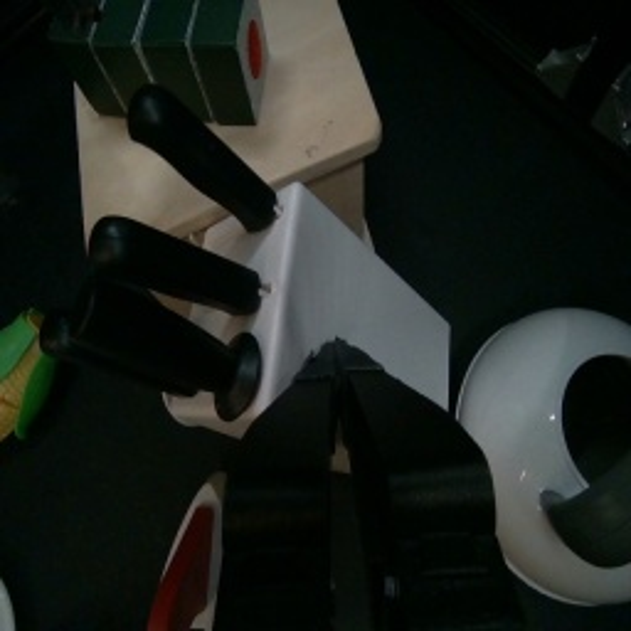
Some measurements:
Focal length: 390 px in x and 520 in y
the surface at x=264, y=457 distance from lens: 7.8 centimetres
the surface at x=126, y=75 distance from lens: 17.4 centimetres
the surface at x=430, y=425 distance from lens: 8.7 centimetres
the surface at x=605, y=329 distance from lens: 19.1 centimetres
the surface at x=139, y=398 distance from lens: 27.0 centimetres
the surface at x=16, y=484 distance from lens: 26.2 centimetres
